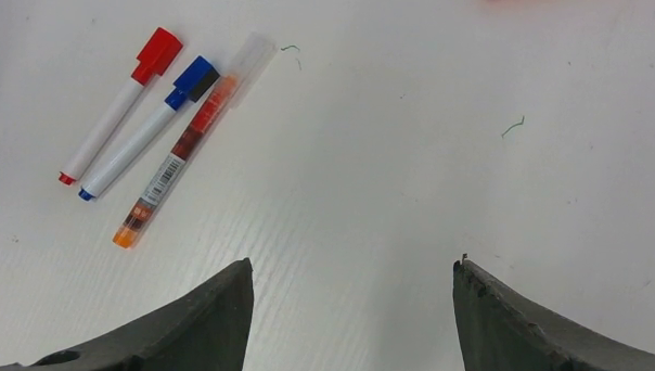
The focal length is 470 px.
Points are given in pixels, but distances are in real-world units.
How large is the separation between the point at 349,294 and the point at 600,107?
6.67 inches

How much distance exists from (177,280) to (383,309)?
4.44 inches

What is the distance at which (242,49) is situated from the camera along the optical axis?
28.3cm

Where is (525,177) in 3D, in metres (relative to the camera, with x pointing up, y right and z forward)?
(0.004, 0.106, 0.245)

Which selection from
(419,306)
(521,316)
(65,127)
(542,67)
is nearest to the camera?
(521,316)

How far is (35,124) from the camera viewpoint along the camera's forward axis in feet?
0.952

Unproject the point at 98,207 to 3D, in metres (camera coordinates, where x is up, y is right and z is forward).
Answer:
(-0.013, -0.129, 0.273)

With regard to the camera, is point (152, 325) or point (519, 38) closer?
point (152, 325)

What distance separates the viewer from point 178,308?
0.337 feet

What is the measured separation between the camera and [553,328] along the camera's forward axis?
8.6 centimetres

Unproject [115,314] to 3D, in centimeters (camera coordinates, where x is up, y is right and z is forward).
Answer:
(-7.0, -11.5, 25.8)

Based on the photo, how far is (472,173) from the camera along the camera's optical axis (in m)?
0.250

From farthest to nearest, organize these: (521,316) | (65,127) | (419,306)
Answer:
(65,127)
(419,306)
(521,316)

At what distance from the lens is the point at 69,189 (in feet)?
0.911

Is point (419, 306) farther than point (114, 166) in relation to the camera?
No

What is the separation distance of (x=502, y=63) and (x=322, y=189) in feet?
0.403

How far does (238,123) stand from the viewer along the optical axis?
273 mm

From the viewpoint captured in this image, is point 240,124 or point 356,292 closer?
point 356,292

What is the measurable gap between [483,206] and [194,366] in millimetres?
188

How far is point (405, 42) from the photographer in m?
0.272

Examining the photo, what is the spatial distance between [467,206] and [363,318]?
8.1 centimetres

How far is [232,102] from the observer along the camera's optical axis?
276mm

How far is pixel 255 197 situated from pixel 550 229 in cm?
15.9
